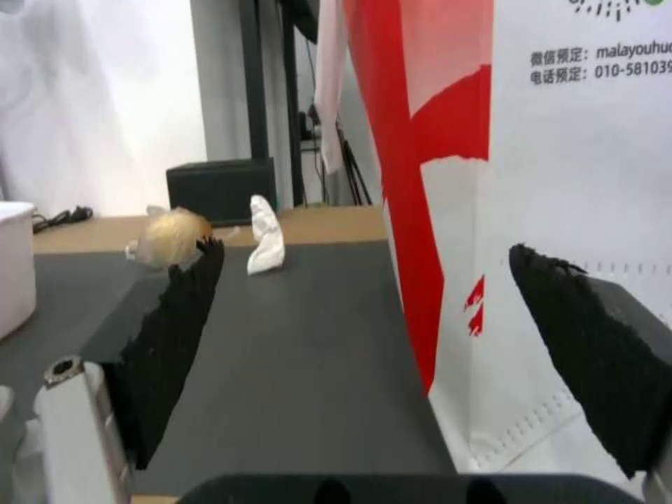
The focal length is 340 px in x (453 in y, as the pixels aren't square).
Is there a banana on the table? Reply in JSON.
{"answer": "no"}
Depth reading at the knotted bag located at x=171, y=236, in m? Round it.
I'd say 0.46 m.
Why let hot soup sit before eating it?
It cools down so it won't burn your mouth.
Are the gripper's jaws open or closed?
The gripper's jaws are wide open.
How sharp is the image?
Slightly soft and grainy
